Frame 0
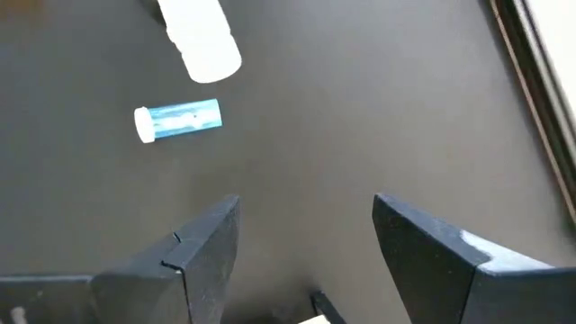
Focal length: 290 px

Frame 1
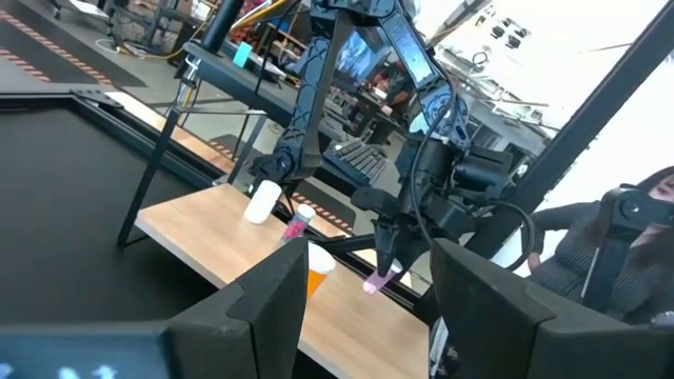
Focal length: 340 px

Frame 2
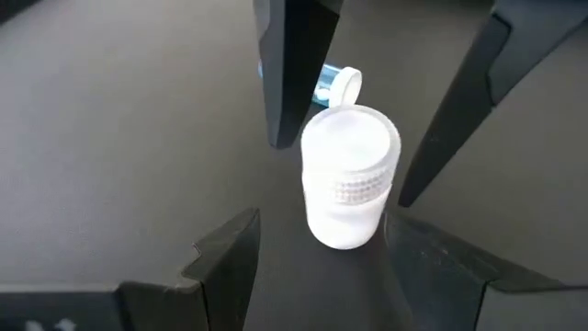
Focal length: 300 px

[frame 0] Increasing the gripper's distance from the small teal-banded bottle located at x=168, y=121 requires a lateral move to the right.
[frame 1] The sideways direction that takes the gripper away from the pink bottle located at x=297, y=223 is right.
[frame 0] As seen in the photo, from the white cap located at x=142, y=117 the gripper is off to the right.
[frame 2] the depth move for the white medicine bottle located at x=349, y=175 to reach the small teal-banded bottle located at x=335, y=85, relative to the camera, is farther
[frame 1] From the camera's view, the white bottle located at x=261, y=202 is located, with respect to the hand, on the left.
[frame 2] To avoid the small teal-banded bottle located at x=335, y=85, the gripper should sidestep left.
